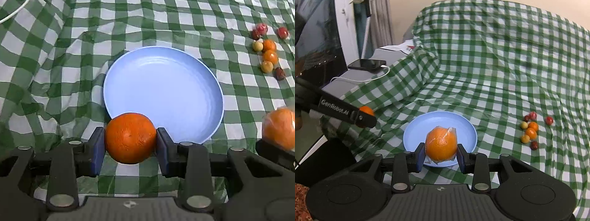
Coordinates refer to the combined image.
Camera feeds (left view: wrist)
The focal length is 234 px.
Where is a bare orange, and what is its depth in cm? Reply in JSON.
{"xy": [130, 138], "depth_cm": 13.5}
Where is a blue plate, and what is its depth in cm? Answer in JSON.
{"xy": [164, 86], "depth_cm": 40.1}
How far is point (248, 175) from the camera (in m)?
0.07
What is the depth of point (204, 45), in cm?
47.4
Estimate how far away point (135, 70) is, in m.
0.41
